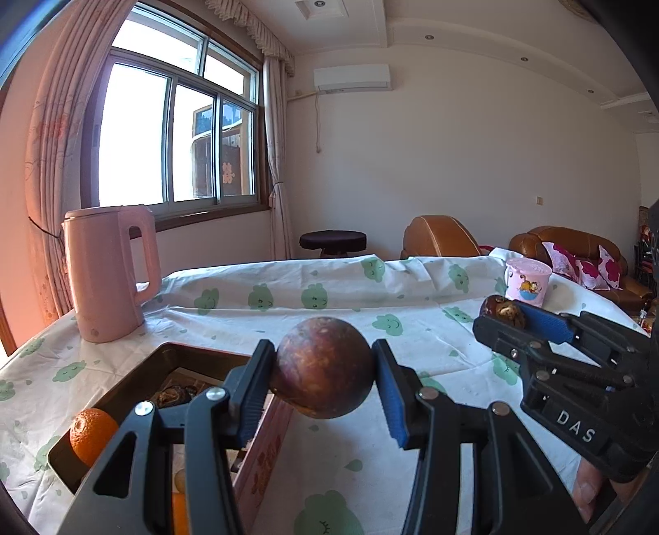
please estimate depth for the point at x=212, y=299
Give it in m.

The camera is 0.410 m from the point at x=212, y=299.

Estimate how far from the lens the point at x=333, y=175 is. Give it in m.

Close to 2.406 m.

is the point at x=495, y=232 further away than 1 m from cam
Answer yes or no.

yes

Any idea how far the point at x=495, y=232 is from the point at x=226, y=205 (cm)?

Close to 258.5 cm.

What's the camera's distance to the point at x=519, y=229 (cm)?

It's roughly 206.3 cm from the lens.

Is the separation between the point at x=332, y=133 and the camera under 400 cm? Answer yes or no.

yes

